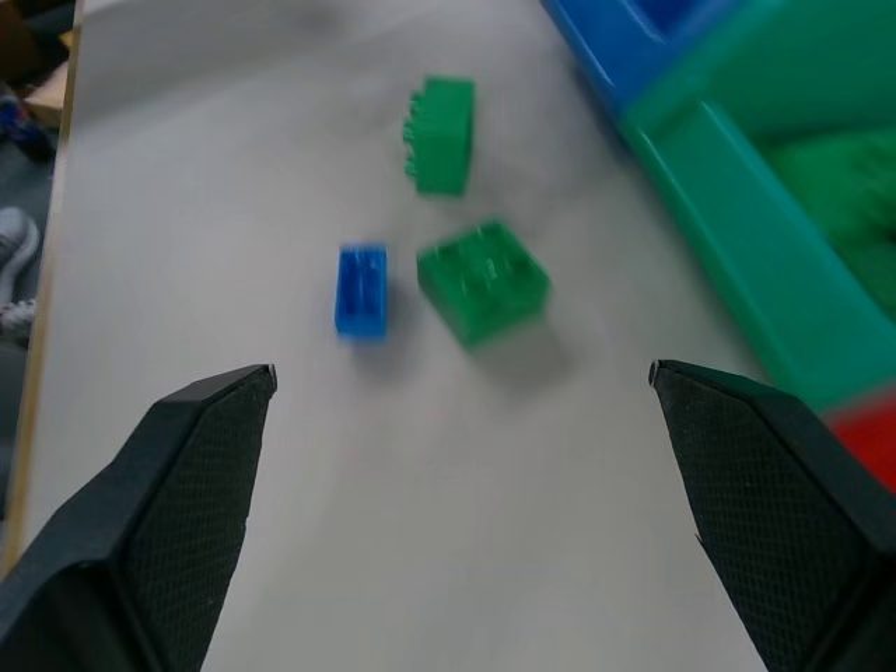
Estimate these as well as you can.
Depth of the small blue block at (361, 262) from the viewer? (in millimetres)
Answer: 185mm
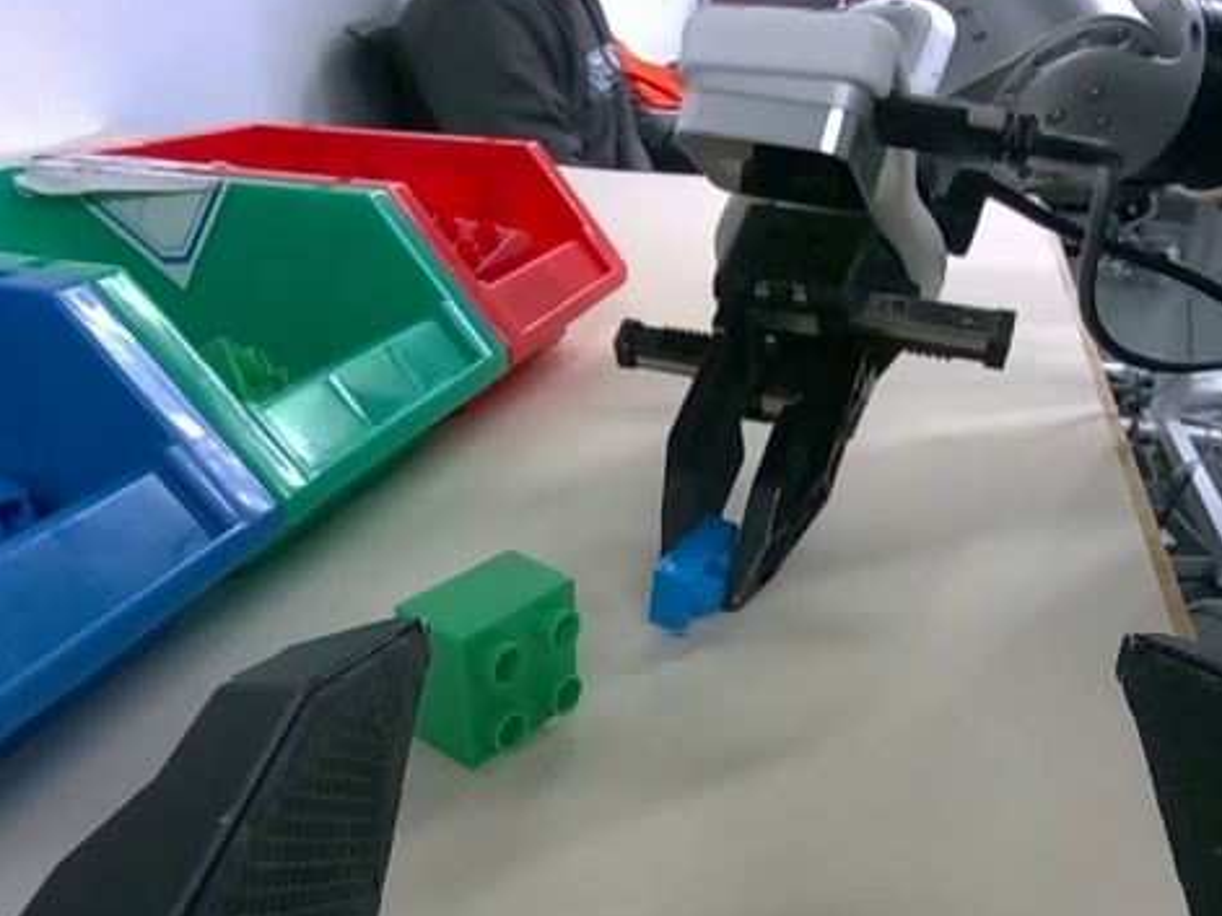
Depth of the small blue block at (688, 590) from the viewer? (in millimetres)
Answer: 240mm
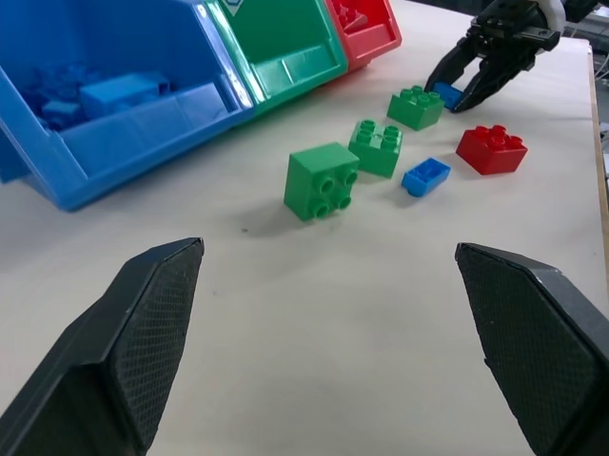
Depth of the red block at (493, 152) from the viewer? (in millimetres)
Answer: 246mm
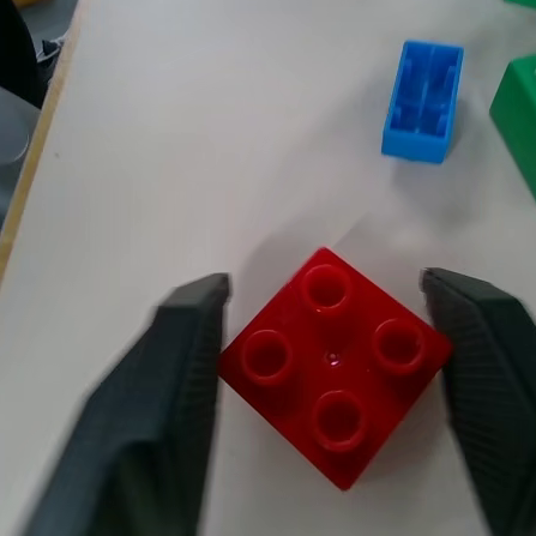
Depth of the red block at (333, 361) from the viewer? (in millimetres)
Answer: 82mm
